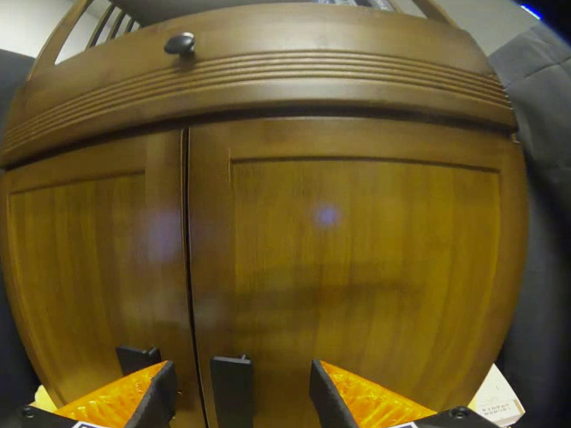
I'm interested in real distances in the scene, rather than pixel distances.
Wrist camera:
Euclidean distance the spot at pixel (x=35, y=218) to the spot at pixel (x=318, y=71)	306 millimeters.
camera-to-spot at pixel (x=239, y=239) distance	182 millimeters.
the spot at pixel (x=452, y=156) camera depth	169 millimeters.
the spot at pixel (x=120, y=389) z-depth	83 millimeters.
